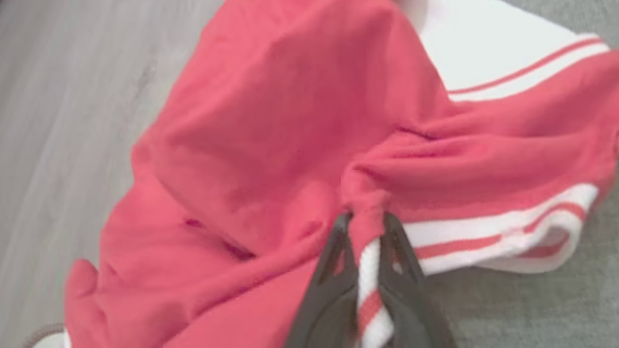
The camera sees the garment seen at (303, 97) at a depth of twelve centimetres.
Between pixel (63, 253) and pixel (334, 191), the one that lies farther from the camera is pixel (63, 253).
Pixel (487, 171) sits ten centimetres from the camera.
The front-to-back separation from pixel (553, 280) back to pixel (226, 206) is three centimetres.
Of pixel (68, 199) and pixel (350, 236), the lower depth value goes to pixel (350, 236).
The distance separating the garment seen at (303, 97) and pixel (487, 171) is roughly six centimetres.
